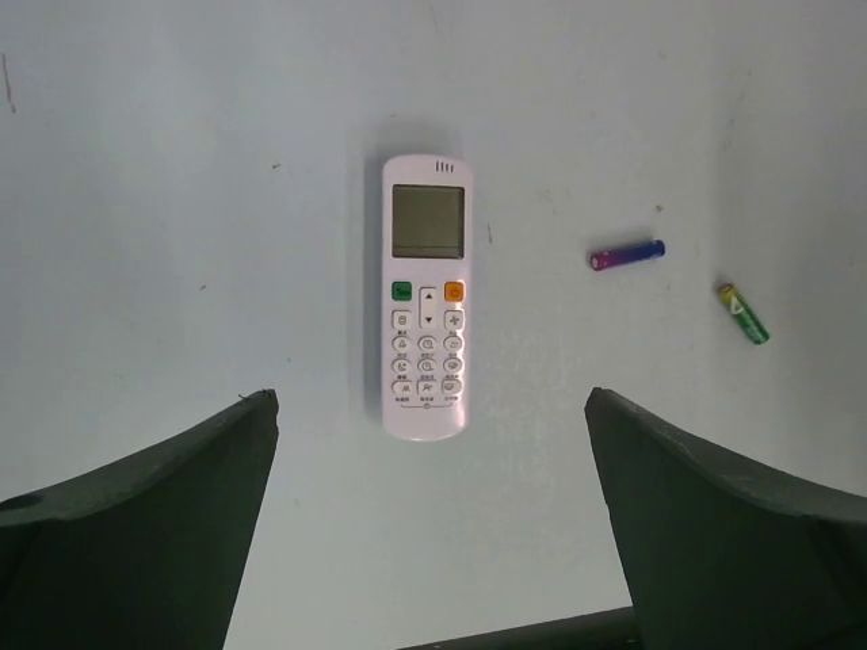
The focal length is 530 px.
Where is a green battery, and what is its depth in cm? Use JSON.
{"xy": [744, 312], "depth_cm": 31.8}
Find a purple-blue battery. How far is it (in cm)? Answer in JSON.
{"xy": [626, 256], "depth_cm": 29.9}
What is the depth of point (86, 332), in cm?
25.4
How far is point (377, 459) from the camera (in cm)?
29.0
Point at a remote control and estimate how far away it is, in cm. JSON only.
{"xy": [427, 299], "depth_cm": 26.4}
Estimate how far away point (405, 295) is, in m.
0.262
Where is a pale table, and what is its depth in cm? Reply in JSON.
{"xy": [164, 203], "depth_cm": 25.5}
